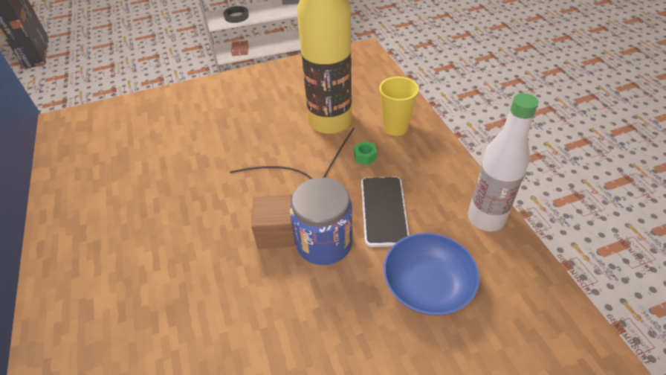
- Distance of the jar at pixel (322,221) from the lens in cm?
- ~61.3 centimeters
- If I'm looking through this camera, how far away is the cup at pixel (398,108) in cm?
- ~82.0 centimeters
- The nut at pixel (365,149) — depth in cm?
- ~84.5 centimeters
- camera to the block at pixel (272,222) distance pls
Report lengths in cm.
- ~67.6 centimeters
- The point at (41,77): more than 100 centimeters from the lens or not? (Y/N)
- Y
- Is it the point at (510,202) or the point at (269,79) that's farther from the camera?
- the point at (269,79)
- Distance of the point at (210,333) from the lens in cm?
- ~62.6 centimeters
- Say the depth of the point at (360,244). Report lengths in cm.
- ~71.5 centimeters
